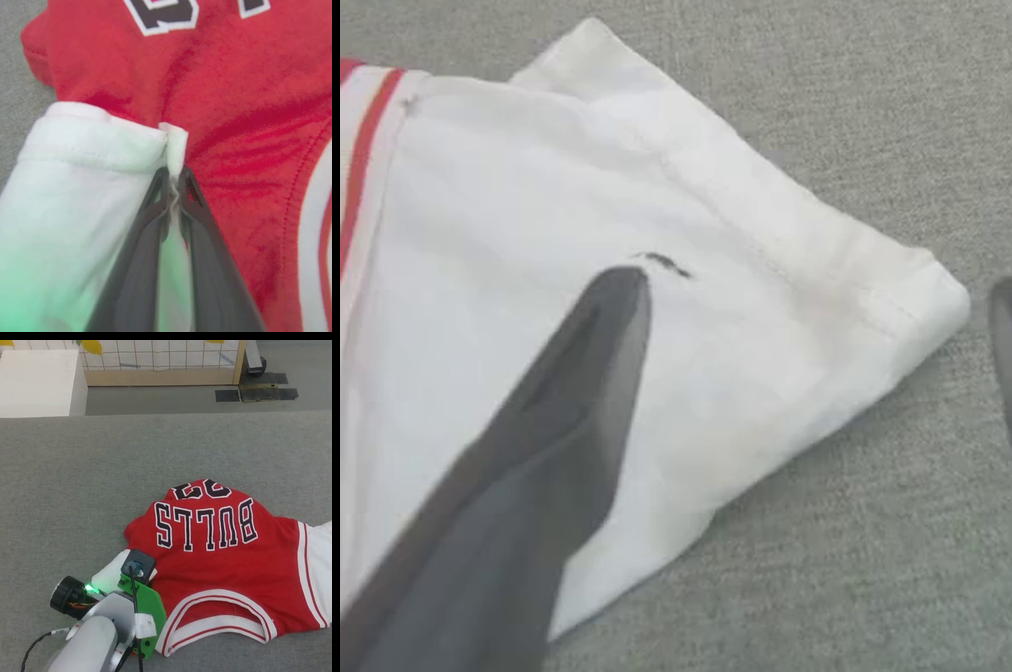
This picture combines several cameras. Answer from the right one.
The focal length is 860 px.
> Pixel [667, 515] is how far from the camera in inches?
5.6
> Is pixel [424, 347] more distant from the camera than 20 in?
no
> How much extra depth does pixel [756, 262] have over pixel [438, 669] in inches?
3.9
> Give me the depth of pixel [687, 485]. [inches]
5.6
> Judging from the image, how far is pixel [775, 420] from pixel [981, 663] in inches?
1.8
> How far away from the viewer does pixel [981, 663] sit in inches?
4.9
